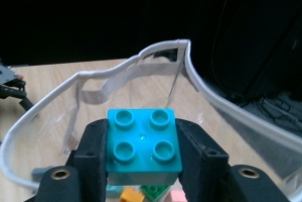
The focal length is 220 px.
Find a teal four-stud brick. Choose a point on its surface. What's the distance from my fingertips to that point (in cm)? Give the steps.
Where the fingertips would meet: pixel (139, 134), depth ≈ 11.2 cm
Teal four-stud brick: pixel (143, 145), depth ≈ 9.7 cm
Ahead = object depth - fingertip depth = 9.7 - 11.2 = -1.5 cm
Right of the fingertips ≈ 0.0 cm
Down from the fingertips ≈ 0.4 cm
Distance = sqrt(ahead^2 + right^2 + down^2) = sqrt((-1.5)^2 + 0.0^2 + 0.4^2) = 1.6 cm
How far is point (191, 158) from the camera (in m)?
0.081
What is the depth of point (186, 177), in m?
0.086
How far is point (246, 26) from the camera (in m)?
1.345
